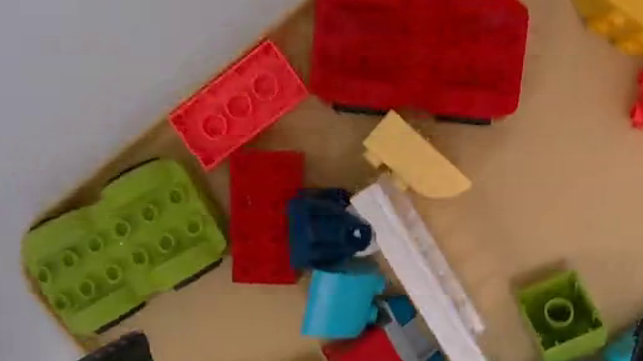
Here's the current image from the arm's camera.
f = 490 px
1. Toward which side of the frame must the small green block @ <563, 319> be moved to get to the curved yellow block @ <420, 168>? Select left or right.
(a) left
(b) right
(a) left
2. Check this for me: is the small green block @ <563, 319> wider than 2 cm?
(a) Yes
(b) No
(a) Yes
3. Relative to the photo, should the curved yellow block @ <420, 168> be pushed down or up so it arrives at the small green block @ <563, 319>?
(a) down
(b) up
(a) down
